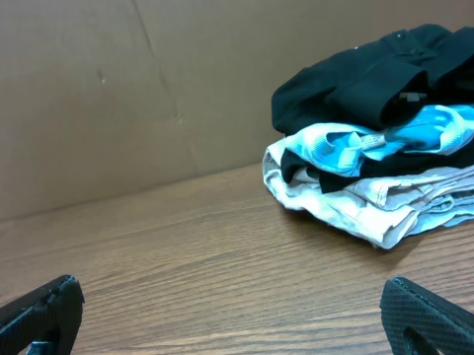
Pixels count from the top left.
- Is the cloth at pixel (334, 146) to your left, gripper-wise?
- no
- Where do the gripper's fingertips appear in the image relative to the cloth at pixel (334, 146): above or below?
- below
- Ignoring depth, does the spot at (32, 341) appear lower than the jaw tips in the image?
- yes
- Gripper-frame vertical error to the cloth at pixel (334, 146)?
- 0.037 metres down
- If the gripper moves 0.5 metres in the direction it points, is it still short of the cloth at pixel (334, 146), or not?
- no
